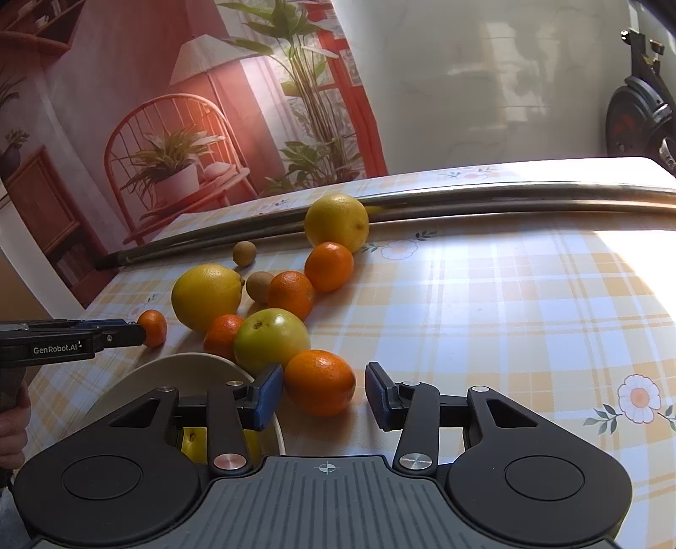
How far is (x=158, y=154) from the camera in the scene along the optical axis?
78.4cm

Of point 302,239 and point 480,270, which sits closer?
point 480,270

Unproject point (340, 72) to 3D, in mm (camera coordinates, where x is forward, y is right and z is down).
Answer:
(885, 59, -759)

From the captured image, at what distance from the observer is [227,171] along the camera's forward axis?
90.6 cm

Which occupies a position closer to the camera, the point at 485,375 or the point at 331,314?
the point at 485,375

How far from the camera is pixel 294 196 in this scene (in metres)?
0.465

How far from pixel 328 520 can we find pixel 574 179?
0.402 metres

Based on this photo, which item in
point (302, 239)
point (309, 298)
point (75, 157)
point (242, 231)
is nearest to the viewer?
point (309, 298)

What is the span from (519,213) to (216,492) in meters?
0.299

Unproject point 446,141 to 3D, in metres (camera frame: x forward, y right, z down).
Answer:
(1.143, 0.516, -0.646)

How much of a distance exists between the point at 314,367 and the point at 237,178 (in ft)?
3.014

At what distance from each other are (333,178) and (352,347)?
0.971 meters

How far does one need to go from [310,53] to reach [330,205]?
91.2 centimetres

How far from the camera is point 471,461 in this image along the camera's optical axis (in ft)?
0.178

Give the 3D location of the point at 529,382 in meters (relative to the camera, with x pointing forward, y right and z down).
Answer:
(0.136, 0.108, 0.046)

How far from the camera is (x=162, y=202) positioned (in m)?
0.859

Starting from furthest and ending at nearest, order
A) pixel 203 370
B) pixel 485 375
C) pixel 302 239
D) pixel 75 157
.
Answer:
pixel 75 157 → pixel 302 239 → pixel 203 370 → pixel 485 375

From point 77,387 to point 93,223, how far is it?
0.740 meters

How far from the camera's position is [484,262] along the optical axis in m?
0.215

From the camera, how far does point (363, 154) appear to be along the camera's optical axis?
3.504 ft

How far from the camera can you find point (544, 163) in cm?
31.4

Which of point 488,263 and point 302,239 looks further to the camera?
point 302,239

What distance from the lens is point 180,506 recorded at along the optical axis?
4.2cm
